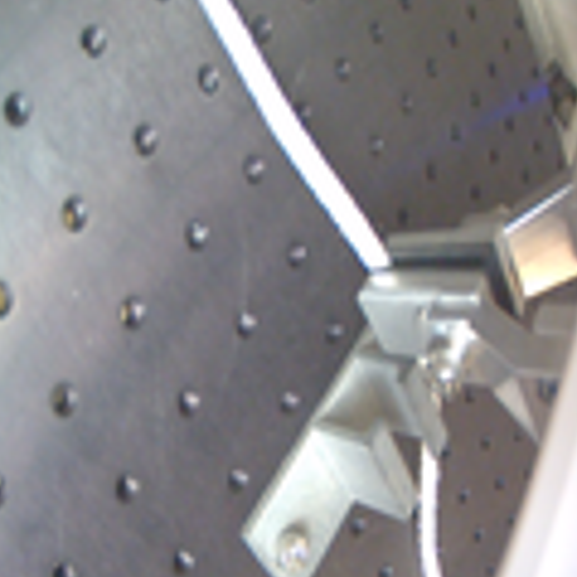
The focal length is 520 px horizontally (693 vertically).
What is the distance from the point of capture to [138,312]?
0.127 m

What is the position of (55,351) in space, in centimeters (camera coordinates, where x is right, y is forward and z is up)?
(-5.5, 11.4, -1.1)

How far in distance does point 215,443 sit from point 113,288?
0.043 meters

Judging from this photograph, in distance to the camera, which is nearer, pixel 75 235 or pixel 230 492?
pixel 75 235

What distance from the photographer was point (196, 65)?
0.138 metres

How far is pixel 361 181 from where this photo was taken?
17.6 cm

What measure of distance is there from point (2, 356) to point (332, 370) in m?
0.100

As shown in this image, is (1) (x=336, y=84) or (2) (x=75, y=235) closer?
(2) (x=75, y=235)

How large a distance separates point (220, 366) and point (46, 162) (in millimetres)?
62

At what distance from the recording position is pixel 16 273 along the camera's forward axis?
10.9cm

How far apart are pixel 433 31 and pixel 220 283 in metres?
0.131

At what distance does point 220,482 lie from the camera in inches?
5.53

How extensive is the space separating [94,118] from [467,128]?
16.3cm

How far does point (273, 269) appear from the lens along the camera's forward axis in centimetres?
15.3

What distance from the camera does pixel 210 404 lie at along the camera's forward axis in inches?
5.48

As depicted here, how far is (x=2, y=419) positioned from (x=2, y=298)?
0.022 m

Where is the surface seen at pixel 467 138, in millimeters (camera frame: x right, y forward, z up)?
(80, 218, 50)

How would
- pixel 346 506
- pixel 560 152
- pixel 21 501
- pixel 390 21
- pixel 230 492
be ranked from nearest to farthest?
1. pixel 21 501
2. pixel 230 492
3. pixel 346 506
4. pixel 390 21
5. pixel 560 152

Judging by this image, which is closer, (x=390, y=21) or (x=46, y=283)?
(x=46, y=283)

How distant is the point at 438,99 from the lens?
20.5 centimetres

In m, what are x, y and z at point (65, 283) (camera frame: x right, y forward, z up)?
(-0.053, 0.116, 0.001)

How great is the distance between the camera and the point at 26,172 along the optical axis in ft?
0.361

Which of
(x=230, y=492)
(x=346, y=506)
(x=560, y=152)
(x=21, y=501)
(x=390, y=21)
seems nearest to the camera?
(x=21, y=501)
